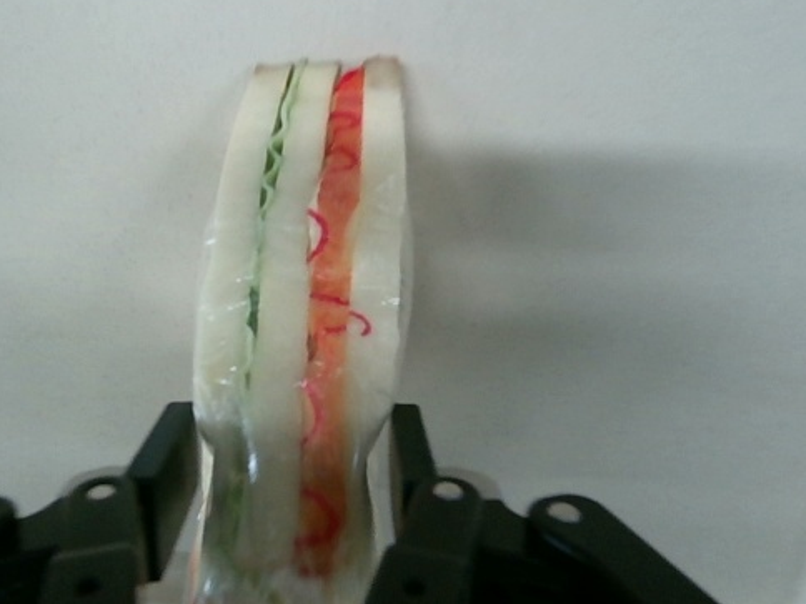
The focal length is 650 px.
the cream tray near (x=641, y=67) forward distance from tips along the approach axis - 5.3 centimeters
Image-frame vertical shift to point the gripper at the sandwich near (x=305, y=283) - Up
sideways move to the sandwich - 0.3 centimeters right
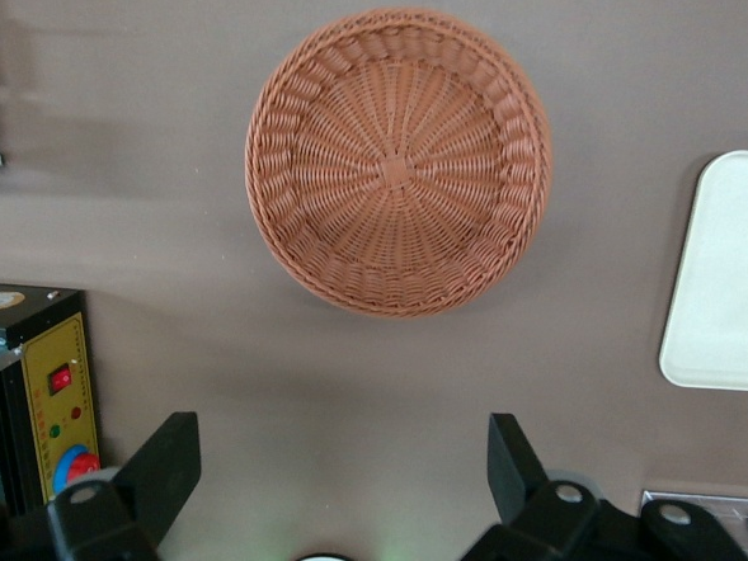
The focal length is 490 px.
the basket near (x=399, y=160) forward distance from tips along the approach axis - 36.5 centimeters
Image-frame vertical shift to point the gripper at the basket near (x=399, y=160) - Up
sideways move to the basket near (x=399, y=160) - 3.0 centimeters right
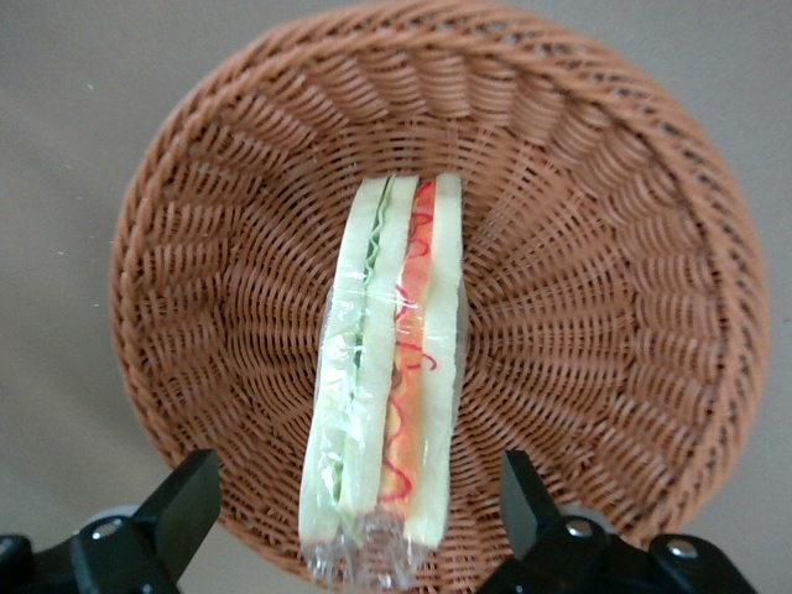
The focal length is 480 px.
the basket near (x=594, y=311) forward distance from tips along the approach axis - 8.1 centimeters
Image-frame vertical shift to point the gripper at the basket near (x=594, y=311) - Up
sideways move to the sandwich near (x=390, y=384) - 0.9 centimeters right
